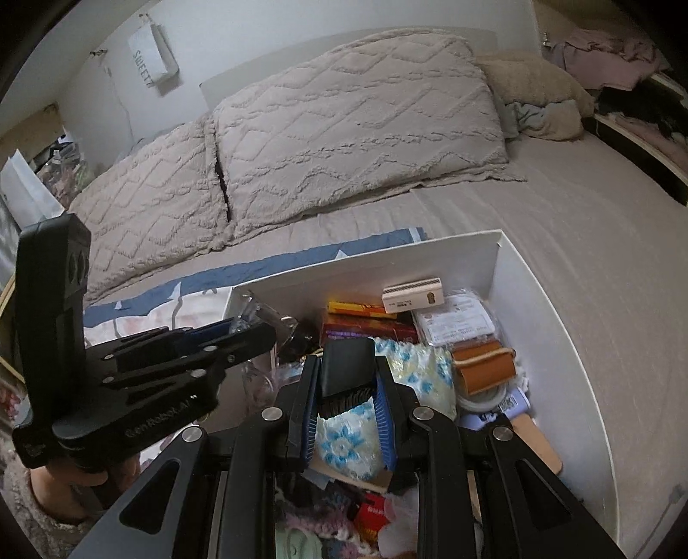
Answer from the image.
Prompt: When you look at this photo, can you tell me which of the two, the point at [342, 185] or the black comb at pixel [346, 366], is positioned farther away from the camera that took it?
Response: point at [342, 185]

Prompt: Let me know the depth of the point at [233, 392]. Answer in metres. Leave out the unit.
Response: 0.200

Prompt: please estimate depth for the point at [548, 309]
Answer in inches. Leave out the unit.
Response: 5.9

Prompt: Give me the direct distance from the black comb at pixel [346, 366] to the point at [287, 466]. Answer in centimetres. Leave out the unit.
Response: 5.2

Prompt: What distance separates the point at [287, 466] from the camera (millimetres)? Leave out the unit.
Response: 67

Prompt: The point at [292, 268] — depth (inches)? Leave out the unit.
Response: 15.3

